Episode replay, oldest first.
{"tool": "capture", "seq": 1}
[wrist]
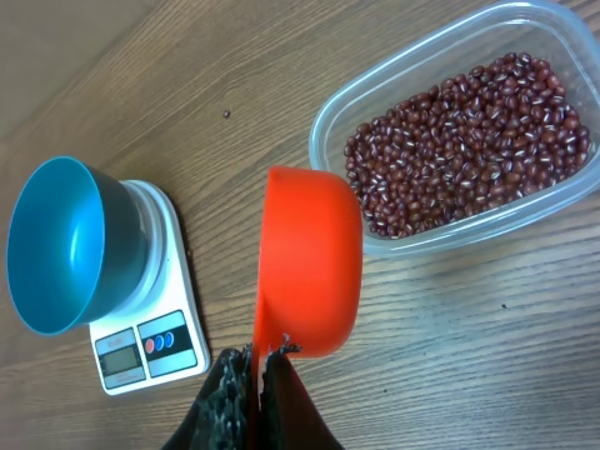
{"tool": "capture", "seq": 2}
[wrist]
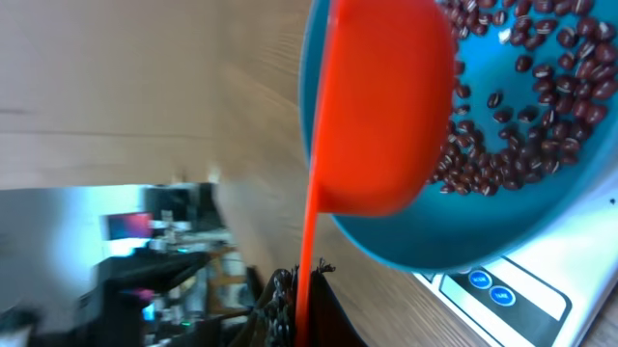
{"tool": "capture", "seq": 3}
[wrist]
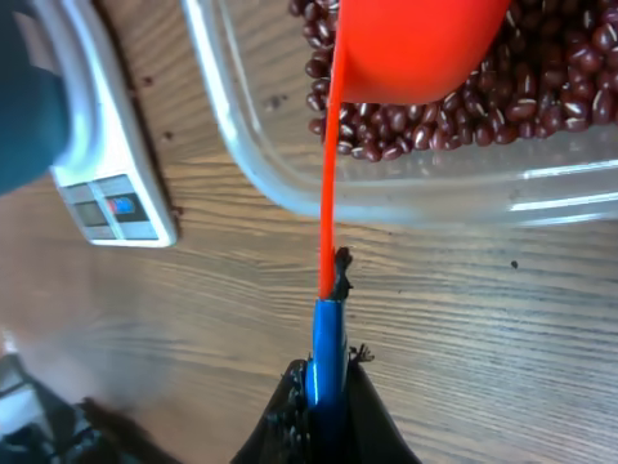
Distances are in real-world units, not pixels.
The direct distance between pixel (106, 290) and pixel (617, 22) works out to 513 mm.
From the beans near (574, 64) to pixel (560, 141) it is 21 mm.
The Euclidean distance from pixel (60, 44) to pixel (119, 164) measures 84 mm.
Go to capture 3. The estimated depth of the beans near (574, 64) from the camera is 109 mm.
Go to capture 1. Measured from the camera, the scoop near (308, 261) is 101 mm away.
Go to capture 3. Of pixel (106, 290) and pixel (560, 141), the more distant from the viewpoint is pixel (106, 290).
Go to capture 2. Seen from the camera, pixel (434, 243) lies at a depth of 146 mm.
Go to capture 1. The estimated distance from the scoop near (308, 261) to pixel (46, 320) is 376 mm.
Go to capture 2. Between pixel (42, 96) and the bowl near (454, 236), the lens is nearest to the bowl near (454, 236).
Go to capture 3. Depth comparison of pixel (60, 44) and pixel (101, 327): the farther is pixel (101, 327).
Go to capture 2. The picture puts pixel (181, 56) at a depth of 794 mm.
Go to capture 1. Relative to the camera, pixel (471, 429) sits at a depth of 277 mm.
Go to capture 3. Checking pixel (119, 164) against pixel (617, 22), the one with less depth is pixel (617, 22).
